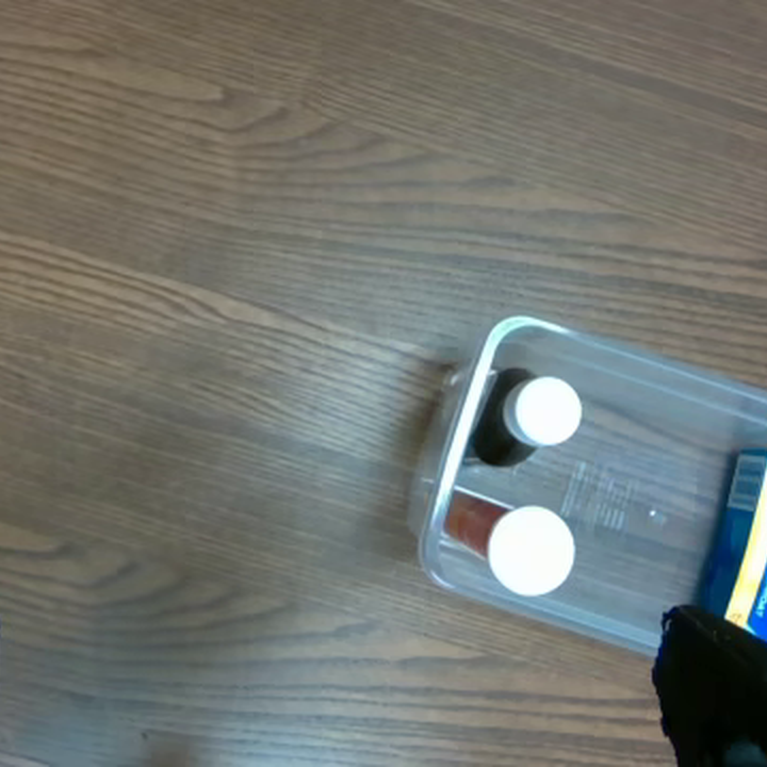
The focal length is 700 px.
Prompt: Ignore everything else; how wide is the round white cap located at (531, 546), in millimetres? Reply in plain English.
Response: Best guess: 34 mm.

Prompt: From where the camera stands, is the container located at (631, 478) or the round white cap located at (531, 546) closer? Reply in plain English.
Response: It looks like the round white cap is nearer.

